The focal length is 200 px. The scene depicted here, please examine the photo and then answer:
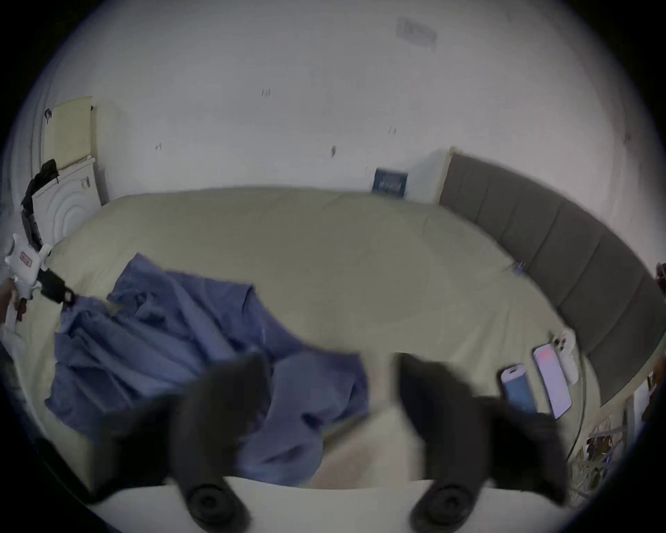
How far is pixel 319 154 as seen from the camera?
83.1 centimetres

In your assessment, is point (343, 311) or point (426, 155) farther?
point (426, 155)

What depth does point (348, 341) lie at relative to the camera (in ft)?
0.82

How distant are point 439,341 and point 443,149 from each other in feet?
3.39

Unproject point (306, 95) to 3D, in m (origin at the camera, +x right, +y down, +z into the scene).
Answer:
(-0.118, -0.758, 0.653)

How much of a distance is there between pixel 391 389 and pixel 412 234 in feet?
1.41

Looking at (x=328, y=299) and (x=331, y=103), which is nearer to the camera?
(x=328, y=299)

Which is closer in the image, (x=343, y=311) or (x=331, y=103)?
(x=343, y=311)

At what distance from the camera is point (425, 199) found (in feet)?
3.29

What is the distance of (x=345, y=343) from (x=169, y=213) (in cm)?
72.5

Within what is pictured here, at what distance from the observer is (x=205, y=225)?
18.40 inches

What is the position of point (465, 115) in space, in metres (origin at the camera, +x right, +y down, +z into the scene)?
(0.718, -0.827, 0.696)

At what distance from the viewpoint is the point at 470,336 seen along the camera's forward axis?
0.26 meters

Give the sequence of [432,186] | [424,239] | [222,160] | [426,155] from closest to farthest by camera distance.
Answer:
[424,239], [222,160], [426,155], [432,186]

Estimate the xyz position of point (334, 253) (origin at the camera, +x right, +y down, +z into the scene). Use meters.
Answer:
(0.002, -0.029, 0.412)

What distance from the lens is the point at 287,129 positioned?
2.426 feet

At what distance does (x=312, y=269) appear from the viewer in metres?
0.36

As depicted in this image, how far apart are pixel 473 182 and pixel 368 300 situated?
727 millimetres

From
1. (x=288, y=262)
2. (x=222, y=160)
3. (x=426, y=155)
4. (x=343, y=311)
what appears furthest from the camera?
(x=426, y=155)

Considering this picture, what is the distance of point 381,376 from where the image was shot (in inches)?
8.37

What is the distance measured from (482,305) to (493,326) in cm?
5.0

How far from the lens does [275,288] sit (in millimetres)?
313

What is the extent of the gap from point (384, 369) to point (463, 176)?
86.3 cm
